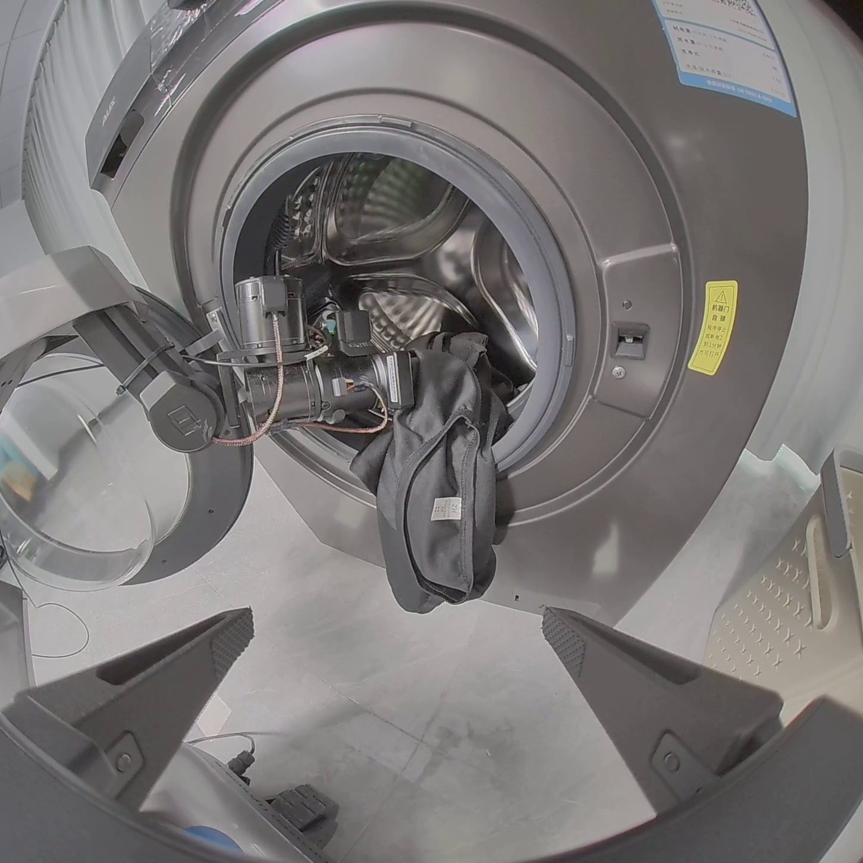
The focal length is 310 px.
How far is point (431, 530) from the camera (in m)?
0.282
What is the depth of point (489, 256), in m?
0.372
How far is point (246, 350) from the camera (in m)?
0.223
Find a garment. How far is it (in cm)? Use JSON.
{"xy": [432, 471], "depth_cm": 27.9}
